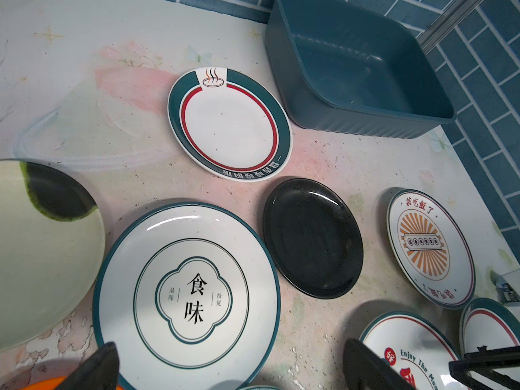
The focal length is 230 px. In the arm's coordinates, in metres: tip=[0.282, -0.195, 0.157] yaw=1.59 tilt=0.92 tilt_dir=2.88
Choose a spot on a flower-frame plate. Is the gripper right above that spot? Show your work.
Flower-frame plate: at (187, 288)
Going straight down, the gripper lands at: (175, 336)
Gap right in the picture ≈ 0.010 m
Gap up in the picture ≈ 0.041 m
Picture right, in the arm's axes = (cos(yaw), sin(yaw)) = (cos(1.59), sin(1.59)) = (-0.019, 1.000)
Picture up, in the arm's axes = (-sin(yaw), cos(yaw)) = (-1.000, -0.019)
Move = gap right · picture right + gap up · picture up = 0.010 · (-0.019, 1.000) + 0.041 · (-1.000, -0.019) = (-0.041, 0.009) m
New position = tip + move = (0.282, -0.195) + (-0.041, 0.009) = (0.241, -0.186) m
Length of the move = √((-0.041)² + 0.009²) = 0.042 m
Lined up (within 0.02 m)? 0.042 ≥ 0.02, so no
